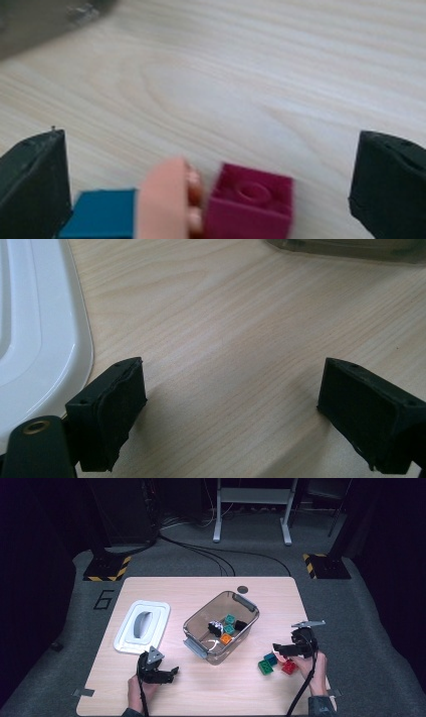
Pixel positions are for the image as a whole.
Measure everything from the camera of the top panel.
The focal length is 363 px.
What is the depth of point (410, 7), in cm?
18.9
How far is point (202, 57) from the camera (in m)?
0.196
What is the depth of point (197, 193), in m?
0.143
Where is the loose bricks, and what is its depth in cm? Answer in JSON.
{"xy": [248, 216], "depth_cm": 13.3}
